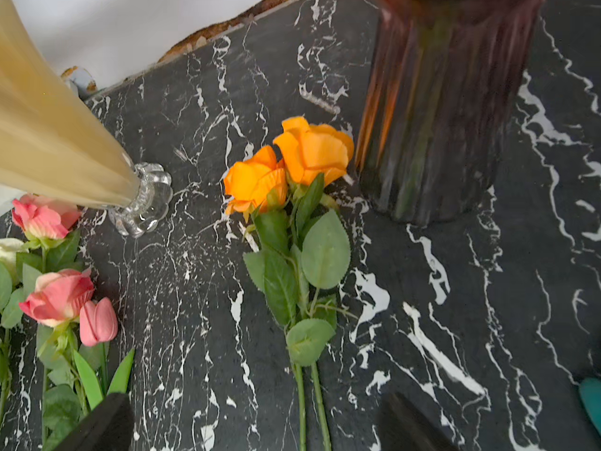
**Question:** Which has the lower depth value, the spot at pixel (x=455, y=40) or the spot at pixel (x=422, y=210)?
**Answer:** The spot at pixel (x=455, y=40).

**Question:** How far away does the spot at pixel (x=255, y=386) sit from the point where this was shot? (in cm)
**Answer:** 28.2 cm.

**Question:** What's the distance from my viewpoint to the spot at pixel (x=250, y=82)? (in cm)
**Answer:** 39.3 cm.

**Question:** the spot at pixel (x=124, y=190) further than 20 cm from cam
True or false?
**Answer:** True.

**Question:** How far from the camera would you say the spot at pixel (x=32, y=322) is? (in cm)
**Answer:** 37.1 cm.

